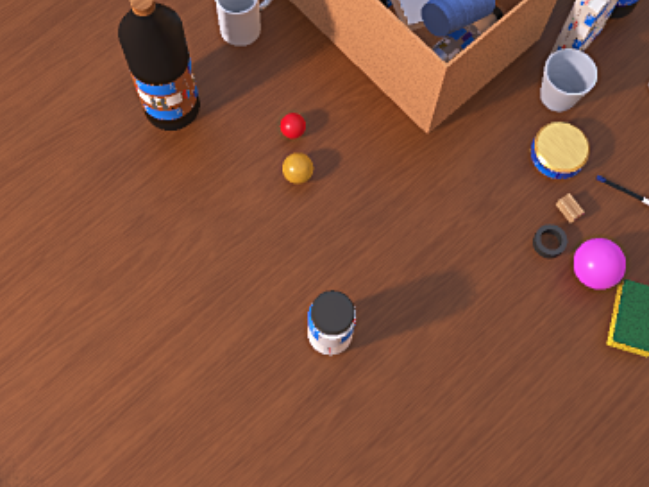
Prompt: In the actual world, the spot at pixel (313,2) is how far from the spot at pixel (587,264) in feet?
Response: That's roughly 1.9 ft.

Prompt: Can you tell how far the spot at pixel (514,24) is from the camera in feet?
Response: Estimated at 4.5 ft.

Prompt: How far off is the ball located at (599,264) from whoever took this picture in feet?
Response: About 4.5 ft.

Prompt: If I drew a straight line from the ball located at (599,264) to the spot at pixel (444,384), how long would it be in feet?
Response: About 0.9 ft apart.

